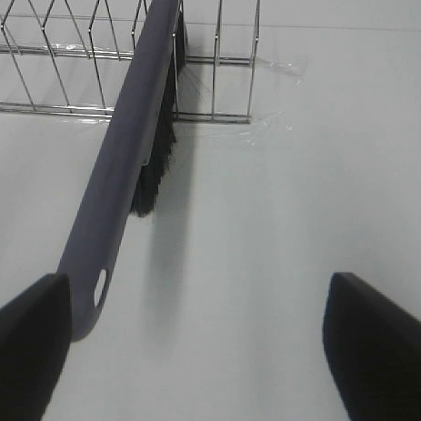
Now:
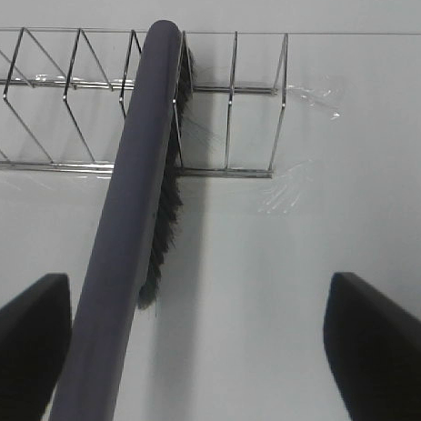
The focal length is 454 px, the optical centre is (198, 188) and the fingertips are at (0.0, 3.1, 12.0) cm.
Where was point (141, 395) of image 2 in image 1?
[139, 281]
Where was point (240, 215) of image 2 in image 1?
[224, 149]
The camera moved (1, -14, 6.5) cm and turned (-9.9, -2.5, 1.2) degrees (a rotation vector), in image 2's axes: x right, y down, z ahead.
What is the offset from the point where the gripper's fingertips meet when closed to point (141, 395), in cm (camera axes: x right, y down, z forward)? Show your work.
In image 1: (139, 281)
Lens distortion: small
With the camera's turn undone = (139, 281) rotated by (9.9, 2.5, -1.2) degrees = (161, 202)
Parallax in y = 202 − 395 = -193 px
Pixels from centre = 202 − 188 = 14 px
Depth = (focal length × move down − pixels from centre × move ahead) ÷ parallax = (454 × (-14) − 14 × 6.5) ÷ (-193) = (-6356 − 91) ÷ (-193) = -6447 ÷ (-193) = 33.4 cm
Right of the camera = (x − centre x) × depth ÷ focal length = (141 − 198) × 33.4 ÷ 454 = -4.2 cm
Down from the camera = (y − centre y) × depth ÷ focal length = (395 − 188) × 33.4 ÷ 454 = 15.2 cm
From the fingertips = (right, down, depth) − fingertips = (-4.2, 15.2, 33.4) − (0.0, 3.1, 12.0) = (-4.2, 12.1, 21.4) cm
Between the fingers? no
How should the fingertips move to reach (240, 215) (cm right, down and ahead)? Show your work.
In image 1: (224, 149)
Lens distortion: small
With the camera's turn undone = (224, 149) rotated by (9.9, 2.5, -1.2) degrees = (243, 67)
Parallax in y = 67 − 215 = -148 px
Pixels from centre = 67 − 188 = -121 px
Depth = (focal length × move down − pixels from centre × move ahead) ÷ parallax = (454 × (-14) − (-121) × 6.5) ÷ (-148) = (-6356 − (-786.5)) ÷ (-148) = -5569.5 ÷ (-148) = 37.6 cm
Right of the camera = (x − centre x) × depth ÷ focal length = (240 − 198) × 37.6 ÷ 454 = 3.5 cm
Down from the camera = (y − centre y) × depth ÷ focal length = (215 − 188) × 37.6 ÷ 454 = 2.2 cm
From the fingertips = (right, down, depth) − fingertips = (3.5, 2.2, 37.6) − (0.0, 3.1, 12.0) = (3.5, -0.9, 25.6) cm
Between the fingers? no
